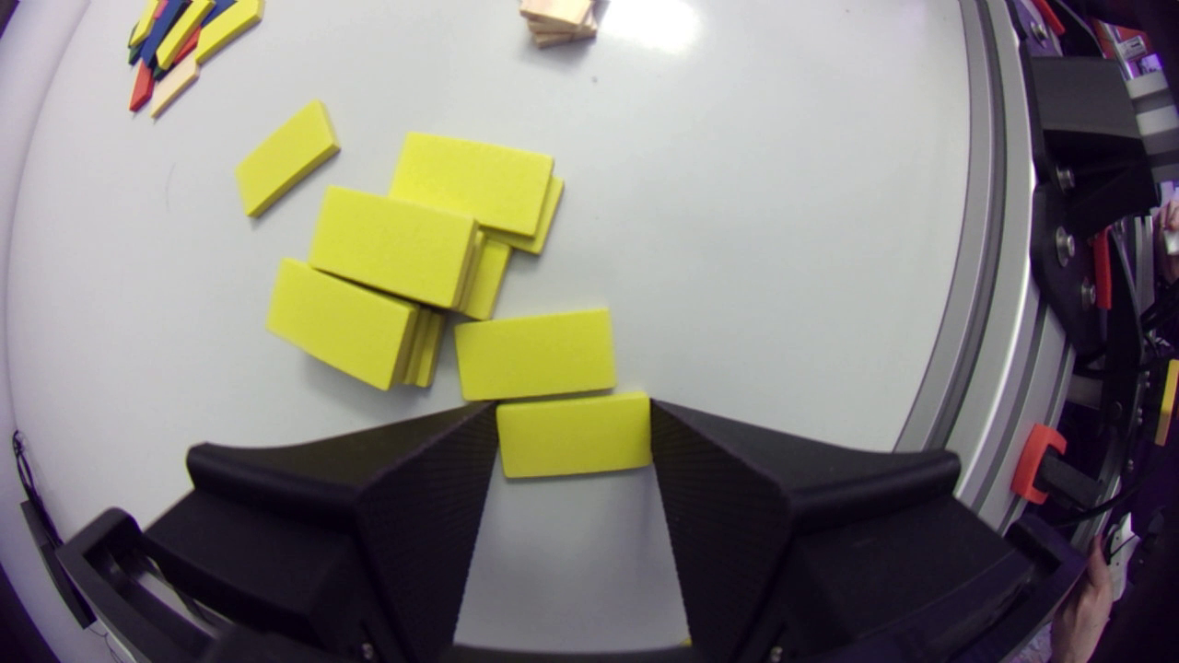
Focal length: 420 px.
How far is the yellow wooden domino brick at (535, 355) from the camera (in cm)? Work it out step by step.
Actual span ≈ 4.1 cm
Edge pixels: (458, 363), (611, 348)
Apparent span = √((611 − 458)² + (363 − 348)²) = 154 px
Distance = focal length × actual span ÷ apparent span = 420 × 4.1 ÷ 154 = 11.2 cm
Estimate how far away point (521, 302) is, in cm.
11.4
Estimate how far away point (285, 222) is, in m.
0.114
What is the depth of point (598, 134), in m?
0.112
